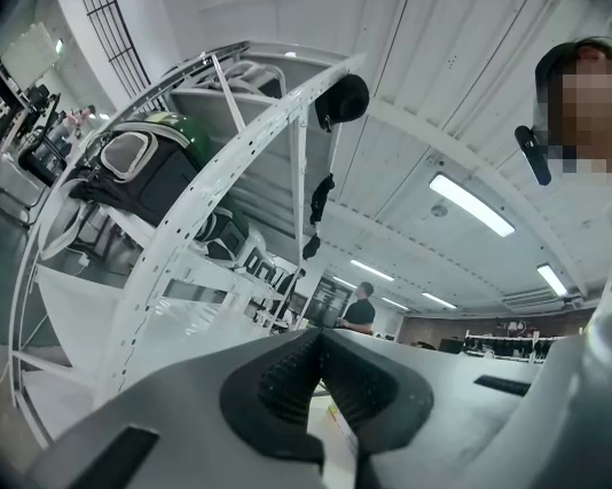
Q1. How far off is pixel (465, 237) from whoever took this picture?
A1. Approximately 2115 mm.

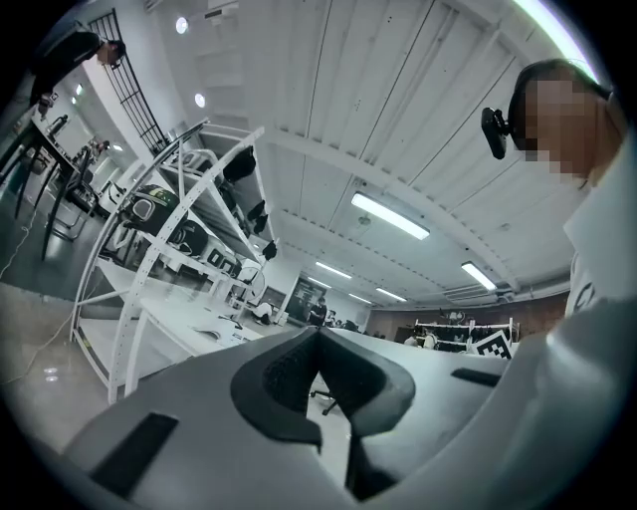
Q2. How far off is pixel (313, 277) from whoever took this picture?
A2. Approximately 5706 mm.

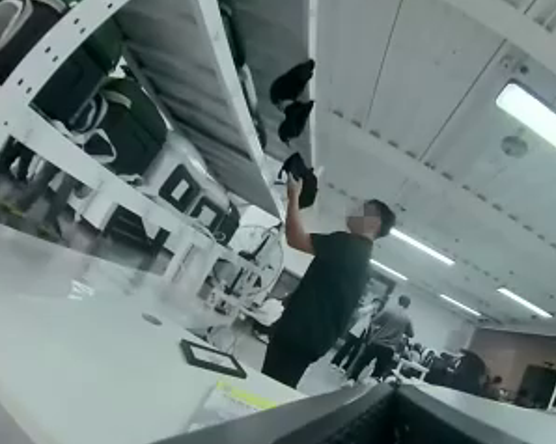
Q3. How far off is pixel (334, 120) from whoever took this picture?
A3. Approximately 3138 mm.

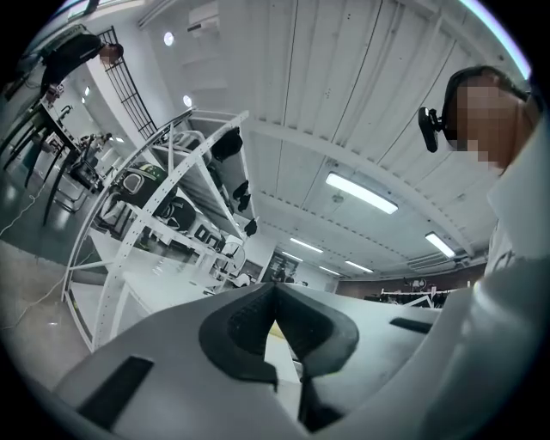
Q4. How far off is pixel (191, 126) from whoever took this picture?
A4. Approximately 941 mm.

